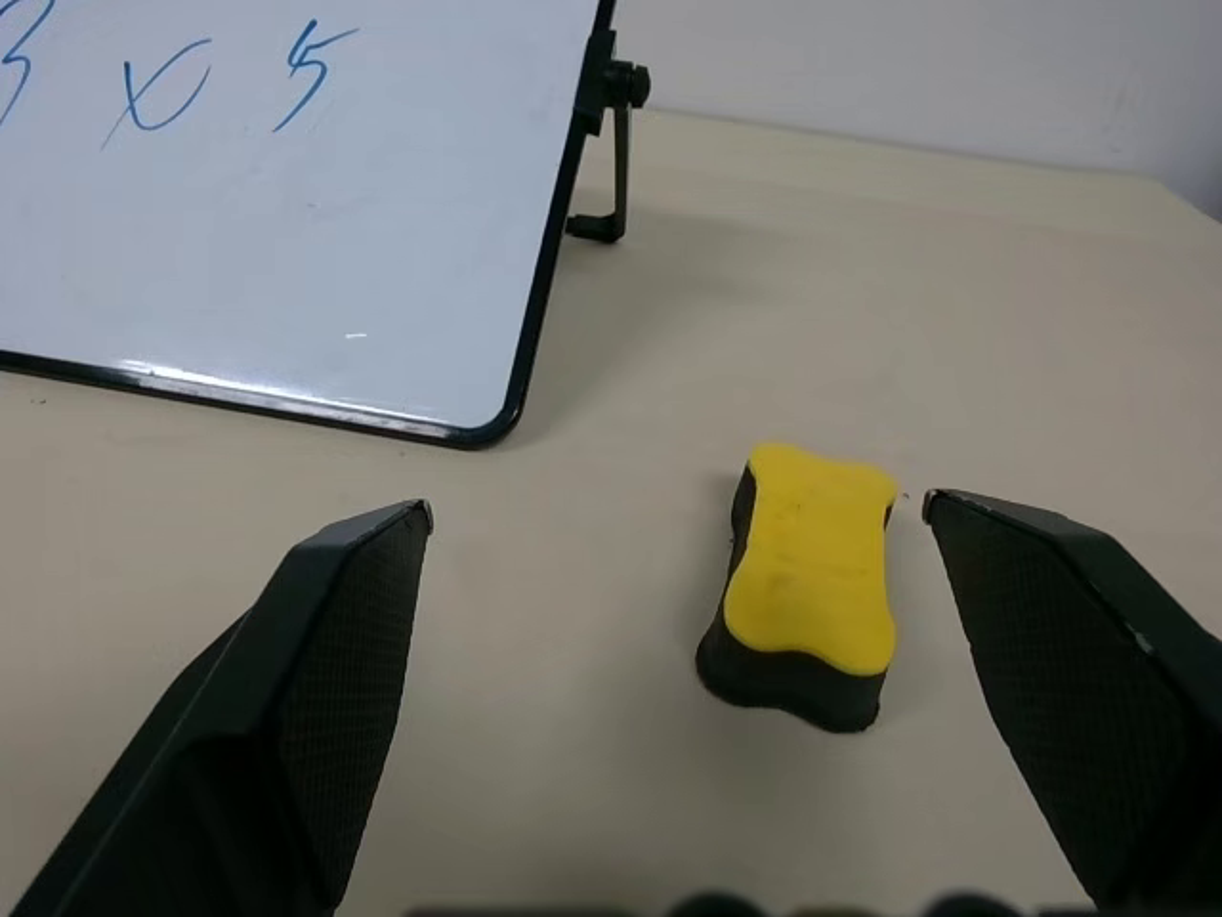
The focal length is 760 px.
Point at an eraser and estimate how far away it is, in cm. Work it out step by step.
Location: (806, 583)
Endpoints: (728, 568), (890, 608)
Apparent size = √((890 - 728)² + (608 - 568)²) = 167 px
True size ≈ 3.8 cm
Depth = focal length × true size / apparent size = 760 × 3.8 / 167 = 17.3 cm
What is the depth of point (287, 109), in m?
0.257
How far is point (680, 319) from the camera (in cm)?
31.6
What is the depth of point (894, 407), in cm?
28.4
